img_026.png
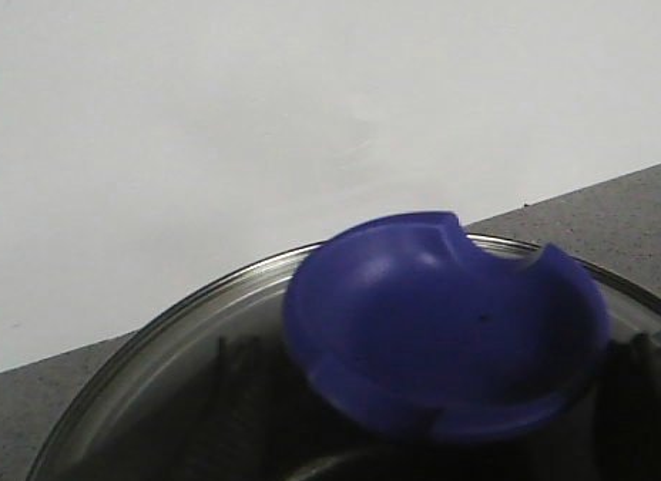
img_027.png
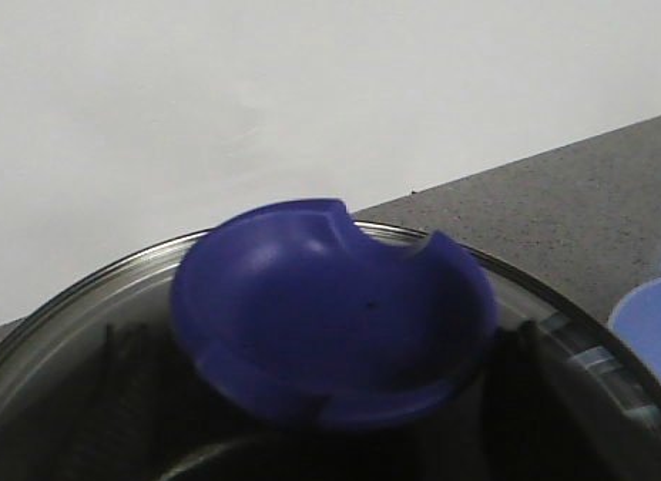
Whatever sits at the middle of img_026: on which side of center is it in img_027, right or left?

left

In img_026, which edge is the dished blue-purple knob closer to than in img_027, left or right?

right

